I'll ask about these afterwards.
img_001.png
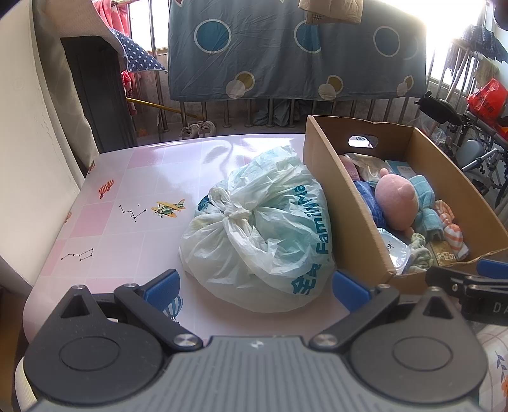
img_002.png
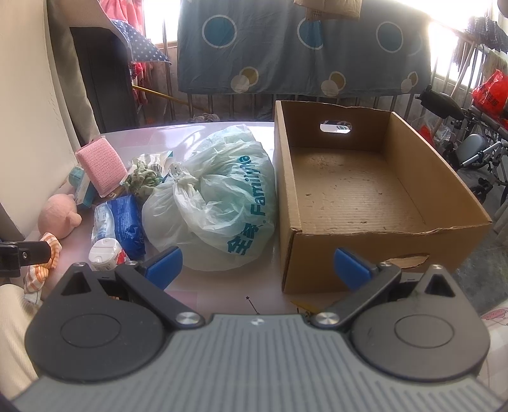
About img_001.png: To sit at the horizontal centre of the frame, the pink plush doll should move left.
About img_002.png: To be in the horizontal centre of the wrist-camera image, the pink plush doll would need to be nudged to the right.
